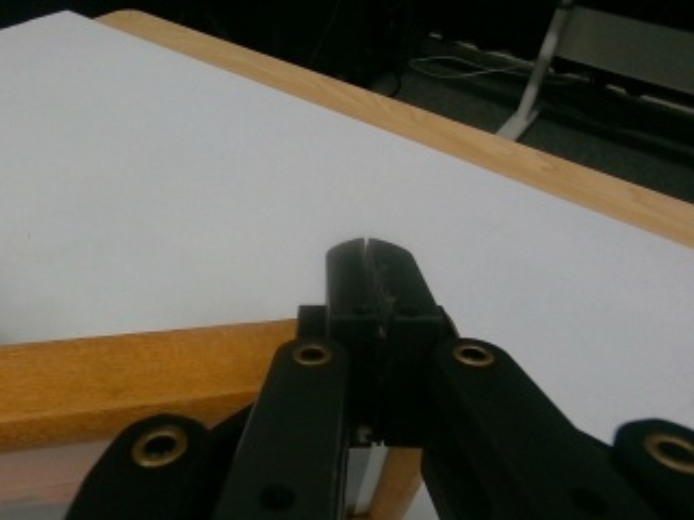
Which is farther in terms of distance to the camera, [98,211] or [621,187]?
[621,187]

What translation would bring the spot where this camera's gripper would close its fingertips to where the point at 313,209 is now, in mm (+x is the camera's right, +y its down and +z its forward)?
(-26, -42, 214)

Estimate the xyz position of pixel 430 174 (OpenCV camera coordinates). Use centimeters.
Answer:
(6.4, -6.6, 36.8)

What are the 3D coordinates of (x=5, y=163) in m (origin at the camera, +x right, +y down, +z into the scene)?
(-0.253, -0.072, 0.332)

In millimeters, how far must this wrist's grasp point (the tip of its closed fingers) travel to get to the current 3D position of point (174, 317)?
172

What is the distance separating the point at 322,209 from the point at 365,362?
25.5 cm

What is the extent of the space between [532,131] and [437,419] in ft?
5.938

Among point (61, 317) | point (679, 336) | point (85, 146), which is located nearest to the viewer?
point (61, 317)

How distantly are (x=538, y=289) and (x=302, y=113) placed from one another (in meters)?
0.248

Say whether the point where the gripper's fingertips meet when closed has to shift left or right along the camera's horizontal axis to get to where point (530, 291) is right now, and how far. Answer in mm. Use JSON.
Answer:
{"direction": "right", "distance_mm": 108}

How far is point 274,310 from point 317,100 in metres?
0.283

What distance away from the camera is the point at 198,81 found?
445mm

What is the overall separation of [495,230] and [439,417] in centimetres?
27.4

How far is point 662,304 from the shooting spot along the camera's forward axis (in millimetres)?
295

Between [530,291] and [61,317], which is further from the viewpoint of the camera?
[530,291]

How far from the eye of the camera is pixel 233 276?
27.7 cm

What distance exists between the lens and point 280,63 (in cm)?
52.3

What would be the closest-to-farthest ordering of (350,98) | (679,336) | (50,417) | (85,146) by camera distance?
(50,417)
(679,336)
(85,146)
(350,98)

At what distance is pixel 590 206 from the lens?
0.388 meters

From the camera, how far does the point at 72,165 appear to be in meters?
0.338

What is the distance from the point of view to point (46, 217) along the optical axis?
29.7 cm

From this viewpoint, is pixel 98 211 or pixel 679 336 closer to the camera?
pixel 679 336

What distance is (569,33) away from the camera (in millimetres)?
1476

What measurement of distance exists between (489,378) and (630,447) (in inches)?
0.69

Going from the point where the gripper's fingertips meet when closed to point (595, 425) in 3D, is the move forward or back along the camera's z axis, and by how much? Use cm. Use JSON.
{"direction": "forward", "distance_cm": 12.1}

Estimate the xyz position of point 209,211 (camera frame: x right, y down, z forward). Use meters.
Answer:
(-0.094, -0.033, 0.316)

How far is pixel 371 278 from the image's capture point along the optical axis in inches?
3.56
